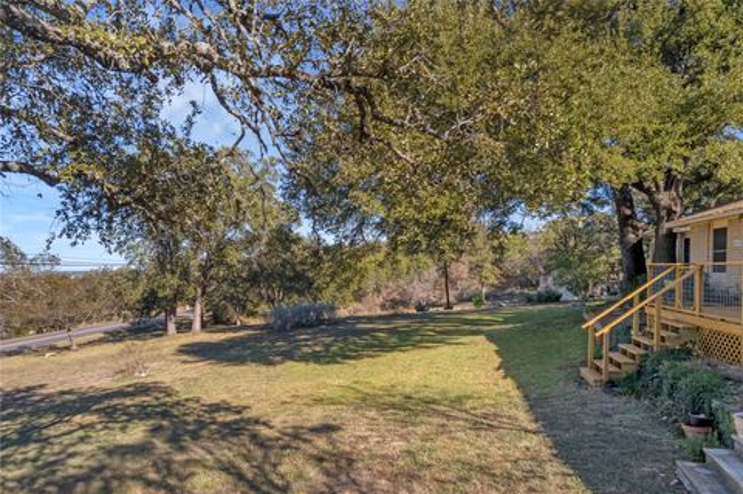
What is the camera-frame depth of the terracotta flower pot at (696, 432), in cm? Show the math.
Edge pixels: (680, 427), (712, 431)
True size across the view ~ 33.8 cm
Apparent size = sqrt((712 - 680)**2 + (431 - 427)**2) = 32 px
Focal length ~ 510 px
Depth = focal length * true size / apparent size = 510 * 33.8 / 32 = 538.7 cm
